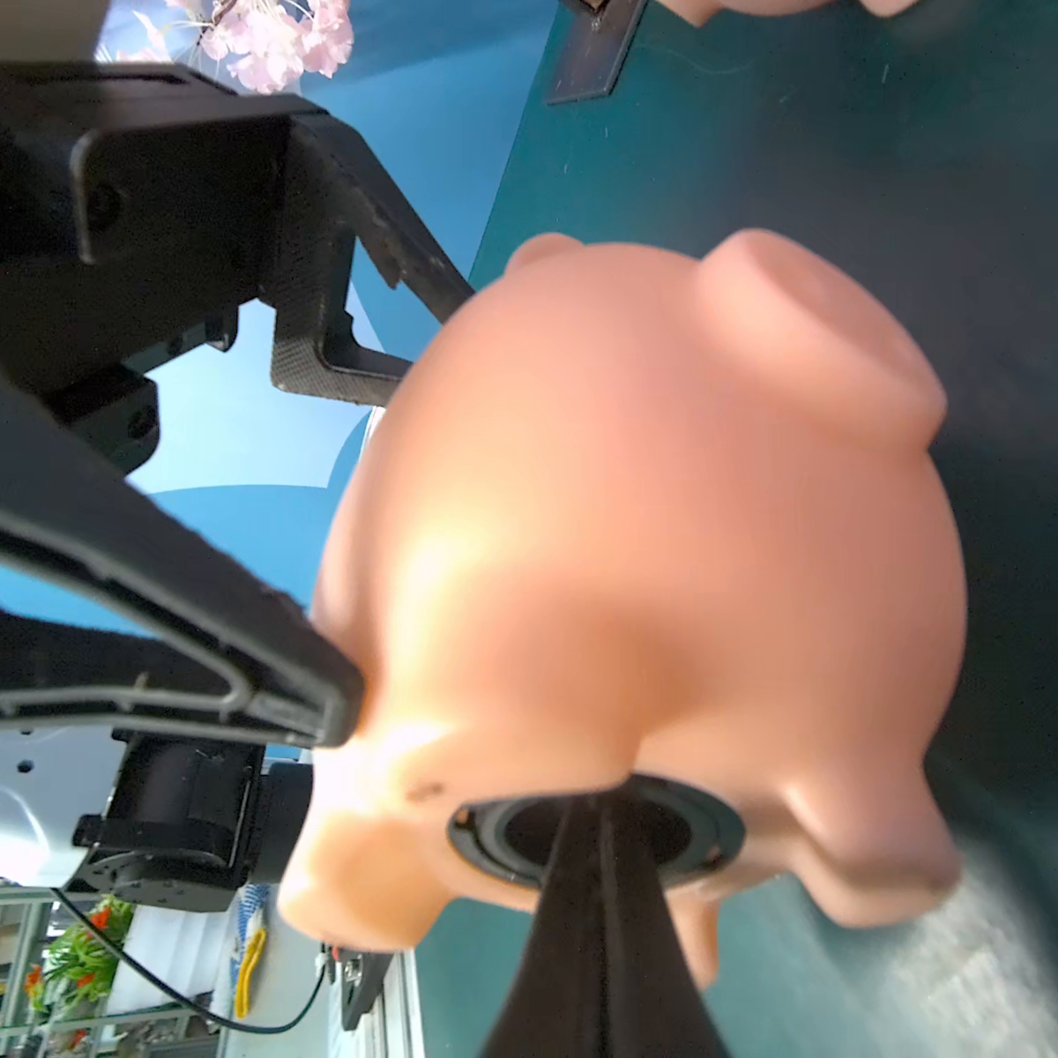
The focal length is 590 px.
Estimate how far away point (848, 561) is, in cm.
7.3
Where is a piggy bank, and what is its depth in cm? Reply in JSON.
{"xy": [641, 563], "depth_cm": 6.9}
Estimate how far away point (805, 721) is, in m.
0.073
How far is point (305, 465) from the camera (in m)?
0.620
